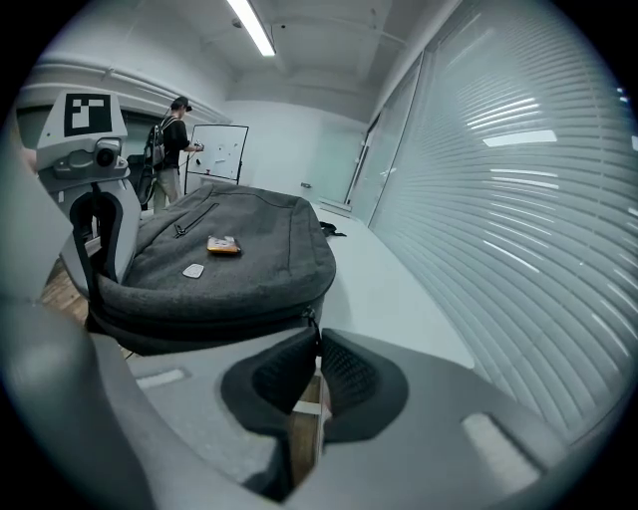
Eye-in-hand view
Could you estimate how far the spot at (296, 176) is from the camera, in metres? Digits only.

2.741

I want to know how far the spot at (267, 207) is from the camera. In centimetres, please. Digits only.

34.5

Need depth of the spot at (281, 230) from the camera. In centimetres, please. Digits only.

29.5

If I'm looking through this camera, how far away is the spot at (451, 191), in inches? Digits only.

13.6

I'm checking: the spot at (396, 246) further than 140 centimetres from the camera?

no

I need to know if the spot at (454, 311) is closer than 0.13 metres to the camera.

no

